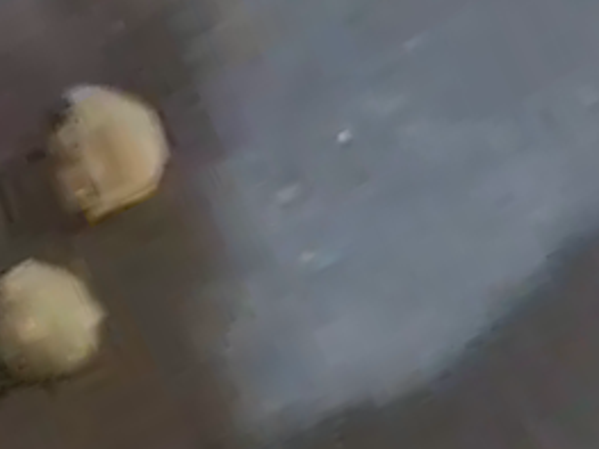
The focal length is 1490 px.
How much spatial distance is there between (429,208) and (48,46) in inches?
6.54

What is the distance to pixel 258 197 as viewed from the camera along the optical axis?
59.4 cm

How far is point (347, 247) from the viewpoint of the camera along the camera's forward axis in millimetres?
593

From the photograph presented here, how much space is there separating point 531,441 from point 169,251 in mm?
157

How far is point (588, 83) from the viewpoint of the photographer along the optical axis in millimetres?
648

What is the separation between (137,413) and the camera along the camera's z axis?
22.43 inches

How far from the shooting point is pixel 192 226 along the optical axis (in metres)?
0.587

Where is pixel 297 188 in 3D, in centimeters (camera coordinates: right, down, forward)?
(-0.1, -1.4, 59.7)

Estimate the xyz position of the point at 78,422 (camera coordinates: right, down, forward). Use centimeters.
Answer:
(-8.4, 7.6, 56.5)

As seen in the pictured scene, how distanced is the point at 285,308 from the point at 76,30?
0.469 ft

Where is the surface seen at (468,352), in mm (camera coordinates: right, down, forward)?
(65, 50, 586)

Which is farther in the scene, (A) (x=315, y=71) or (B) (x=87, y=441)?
(A) (x=315, y=71)

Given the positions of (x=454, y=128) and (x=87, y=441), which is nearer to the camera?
(x=87, y=441)

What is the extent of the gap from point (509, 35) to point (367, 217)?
0.114 metres

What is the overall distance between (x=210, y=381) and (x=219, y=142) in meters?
0.096

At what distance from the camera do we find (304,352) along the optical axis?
0.581m

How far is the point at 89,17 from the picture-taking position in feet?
2.010

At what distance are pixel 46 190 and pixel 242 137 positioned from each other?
0.082m

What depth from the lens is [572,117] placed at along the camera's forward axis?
639 millimetres

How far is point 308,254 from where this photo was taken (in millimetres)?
590
